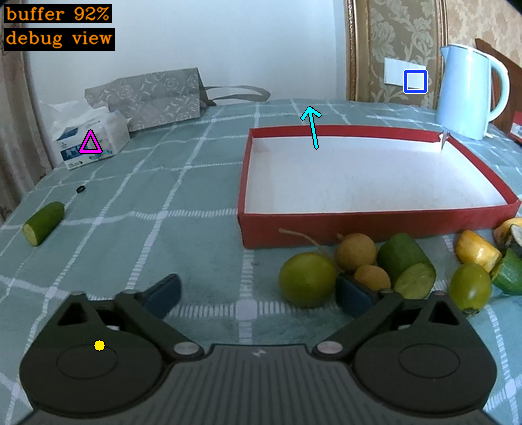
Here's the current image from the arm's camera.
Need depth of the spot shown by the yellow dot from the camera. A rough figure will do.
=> 5 centimeters
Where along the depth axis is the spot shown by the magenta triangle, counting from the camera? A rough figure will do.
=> 36 centimeters
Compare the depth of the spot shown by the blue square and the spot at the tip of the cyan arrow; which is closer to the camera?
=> the spot at the tip of the cyan arrow
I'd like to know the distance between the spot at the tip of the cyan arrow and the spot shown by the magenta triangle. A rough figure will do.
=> 47 centimeters
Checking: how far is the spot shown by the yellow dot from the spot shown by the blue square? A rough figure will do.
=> 93 centimeters
